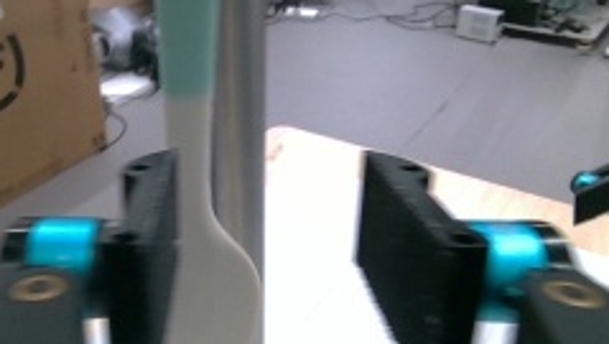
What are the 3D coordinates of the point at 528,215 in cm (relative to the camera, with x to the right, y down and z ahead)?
(23.0, 4.5, 62.0)

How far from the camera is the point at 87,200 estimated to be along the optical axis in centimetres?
169.5

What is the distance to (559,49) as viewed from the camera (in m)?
3.155

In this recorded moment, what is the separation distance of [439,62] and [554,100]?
23.30 inches

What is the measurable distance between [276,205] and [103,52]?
86.28 inches

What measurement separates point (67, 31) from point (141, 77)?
0.829m

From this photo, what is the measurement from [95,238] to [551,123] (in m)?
2.485

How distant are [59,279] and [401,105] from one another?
2.454 m

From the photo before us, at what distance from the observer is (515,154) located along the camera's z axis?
2.128m

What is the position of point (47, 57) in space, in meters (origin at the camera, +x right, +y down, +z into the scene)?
(-0.805, -0.361, 1.631)

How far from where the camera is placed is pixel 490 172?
6.562ft

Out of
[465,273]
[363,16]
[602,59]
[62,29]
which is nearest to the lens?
[465,273]

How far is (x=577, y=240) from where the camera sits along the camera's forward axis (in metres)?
0.585

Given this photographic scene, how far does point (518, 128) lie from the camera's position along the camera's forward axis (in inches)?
90.85

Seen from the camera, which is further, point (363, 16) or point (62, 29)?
point (363, 16)

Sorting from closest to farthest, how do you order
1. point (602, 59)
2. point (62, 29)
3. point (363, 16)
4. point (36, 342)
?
point (36, 342) < point (62, 29) < point (602, 59) < point (363, 16)

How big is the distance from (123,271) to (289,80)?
2636 millimetres

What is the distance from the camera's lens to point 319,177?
2.149ft

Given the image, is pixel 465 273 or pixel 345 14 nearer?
pixel 465 273

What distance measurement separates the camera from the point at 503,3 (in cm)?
321.9

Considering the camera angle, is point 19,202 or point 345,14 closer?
point 19,202

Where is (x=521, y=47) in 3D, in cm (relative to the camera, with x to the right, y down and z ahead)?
(113.5, -66.8, 316.8)

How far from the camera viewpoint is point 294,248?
535 mm
